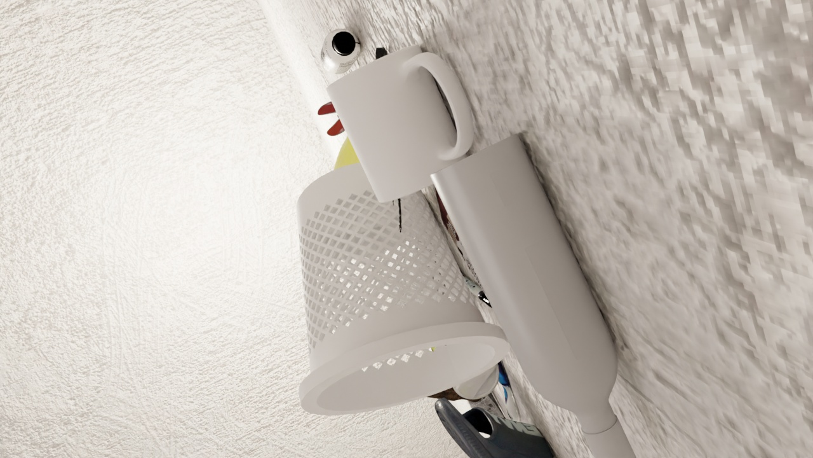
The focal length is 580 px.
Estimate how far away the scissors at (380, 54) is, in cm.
52.2
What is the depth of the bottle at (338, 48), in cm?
65.4
